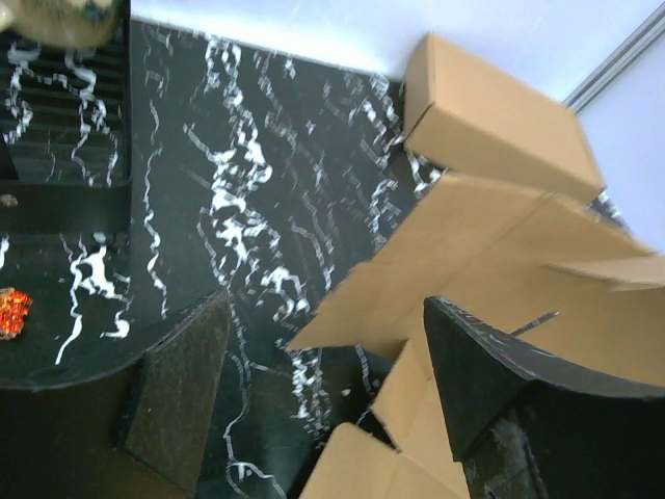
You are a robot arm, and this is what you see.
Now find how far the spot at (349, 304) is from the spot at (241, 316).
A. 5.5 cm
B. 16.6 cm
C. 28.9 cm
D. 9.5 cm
D
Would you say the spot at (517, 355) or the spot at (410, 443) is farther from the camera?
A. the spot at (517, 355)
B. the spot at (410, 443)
B
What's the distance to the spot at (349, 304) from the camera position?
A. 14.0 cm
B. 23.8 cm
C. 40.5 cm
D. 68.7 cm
B
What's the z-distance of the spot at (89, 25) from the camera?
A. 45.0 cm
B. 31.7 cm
B
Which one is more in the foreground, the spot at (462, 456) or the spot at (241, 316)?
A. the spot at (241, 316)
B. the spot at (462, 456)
B
